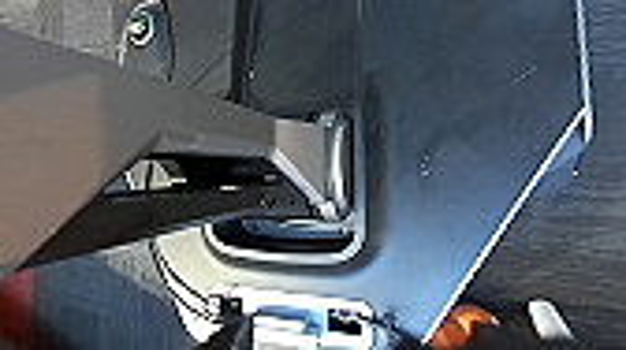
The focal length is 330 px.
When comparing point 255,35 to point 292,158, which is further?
point 255,35

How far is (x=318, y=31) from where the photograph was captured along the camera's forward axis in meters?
0.480

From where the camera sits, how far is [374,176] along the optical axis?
39.6cm

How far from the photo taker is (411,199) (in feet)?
1.244

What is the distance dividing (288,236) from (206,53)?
30.8 centimetres

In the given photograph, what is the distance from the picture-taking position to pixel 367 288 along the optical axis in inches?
15.24

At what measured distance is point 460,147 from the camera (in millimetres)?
367

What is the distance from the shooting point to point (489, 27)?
0.367m

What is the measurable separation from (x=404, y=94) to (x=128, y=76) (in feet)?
1.080

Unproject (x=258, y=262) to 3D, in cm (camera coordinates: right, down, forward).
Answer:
(-6.0, 11.3, 43.5)

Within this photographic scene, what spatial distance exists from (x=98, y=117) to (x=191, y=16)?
47.6cm

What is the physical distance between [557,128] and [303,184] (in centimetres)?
27.5

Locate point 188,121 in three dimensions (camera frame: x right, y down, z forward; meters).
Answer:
(-0.059, -0.029, 0.167)

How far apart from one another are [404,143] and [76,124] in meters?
0.339

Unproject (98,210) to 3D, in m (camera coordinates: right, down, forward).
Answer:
(-0.089, 0.014, 0.140)

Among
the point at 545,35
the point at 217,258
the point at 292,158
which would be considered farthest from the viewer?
the point at 217,258

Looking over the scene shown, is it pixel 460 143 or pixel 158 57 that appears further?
pixel 158 57

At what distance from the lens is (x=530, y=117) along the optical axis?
1.135ft

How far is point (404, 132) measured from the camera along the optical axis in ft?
1.276

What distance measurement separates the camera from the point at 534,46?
13.79 inches

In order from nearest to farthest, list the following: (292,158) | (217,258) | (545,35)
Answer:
1. (292,158)
2. (545,35)
3. (217,258)

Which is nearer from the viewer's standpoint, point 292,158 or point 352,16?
point 292,158

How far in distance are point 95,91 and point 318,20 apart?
42.7 cm
